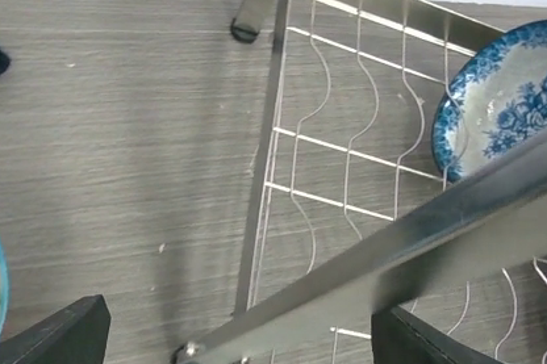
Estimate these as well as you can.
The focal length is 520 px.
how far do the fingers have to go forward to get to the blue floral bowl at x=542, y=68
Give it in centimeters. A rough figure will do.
I'd say 23 centimeters.
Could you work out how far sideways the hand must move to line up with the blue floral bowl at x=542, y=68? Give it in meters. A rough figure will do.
Roughly 0.20 meters to the right.
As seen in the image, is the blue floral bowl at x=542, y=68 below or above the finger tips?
In the image, the blue floral bowl at x=542, y=68 is above the finger tips.
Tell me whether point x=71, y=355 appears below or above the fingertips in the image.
In the image, point x=71, y=355 is below the fingertips.
